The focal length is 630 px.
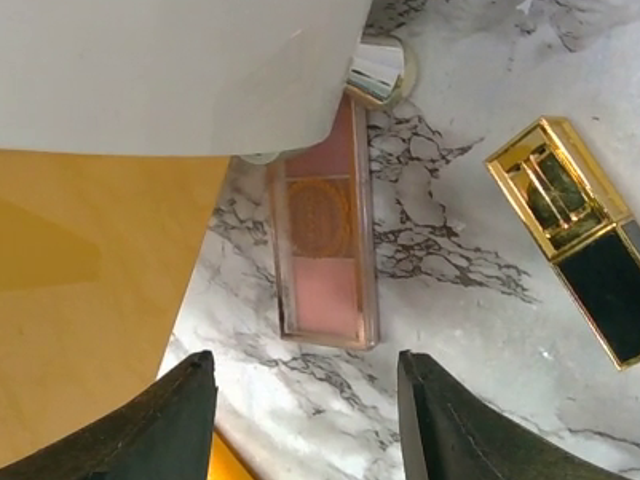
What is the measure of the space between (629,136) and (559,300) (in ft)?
0.18

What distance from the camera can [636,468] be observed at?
7.72 inches

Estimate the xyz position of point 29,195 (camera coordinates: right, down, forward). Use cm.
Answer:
(-5.4, -0.8, 11.8)

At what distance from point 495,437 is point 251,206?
0.695ft

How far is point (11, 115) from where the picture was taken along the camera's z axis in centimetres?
9.3

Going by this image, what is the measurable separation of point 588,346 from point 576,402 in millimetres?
20

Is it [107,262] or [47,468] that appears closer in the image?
[47,468]

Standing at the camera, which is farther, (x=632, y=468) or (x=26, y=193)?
(x=632, y=468)

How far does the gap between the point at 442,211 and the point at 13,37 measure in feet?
0.54

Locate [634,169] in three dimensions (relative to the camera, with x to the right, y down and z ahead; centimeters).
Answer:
(9.5, -2.1, 18.8)

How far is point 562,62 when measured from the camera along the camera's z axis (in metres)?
0.20

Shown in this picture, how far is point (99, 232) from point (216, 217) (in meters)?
0.17

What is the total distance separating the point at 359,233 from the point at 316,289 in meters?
0.03

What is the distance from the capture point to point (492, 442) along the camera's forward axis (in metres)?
0.09

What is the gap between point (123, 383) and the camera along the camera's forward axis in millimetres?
167

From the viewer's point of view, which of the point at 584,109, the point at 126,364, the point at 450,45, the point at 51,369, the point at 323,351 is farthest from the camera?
the point at 323,351

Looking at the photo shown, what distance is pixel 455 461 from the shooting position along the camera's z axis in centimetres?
8.5

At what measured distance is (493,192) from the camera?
0.712 ft

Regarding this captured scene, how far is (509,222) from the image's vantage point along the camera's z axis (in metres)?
0.21

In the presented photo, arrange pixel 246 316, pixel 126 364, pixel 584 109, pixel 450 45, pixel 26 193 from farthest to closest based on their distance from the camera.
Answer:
1. pixel 246 316
2. pixel 450 45
3. pixel 584 109
4. pixel 126 364
5. pixel 26 193

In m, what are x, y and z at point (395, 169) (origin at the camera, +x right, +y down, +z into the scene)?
(0.029, -0.026, 0.241)

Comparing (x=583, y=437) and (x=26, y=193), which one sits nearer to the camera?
(x=26, y=193)

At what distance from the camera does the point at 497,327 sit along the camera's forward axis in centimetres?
22.1
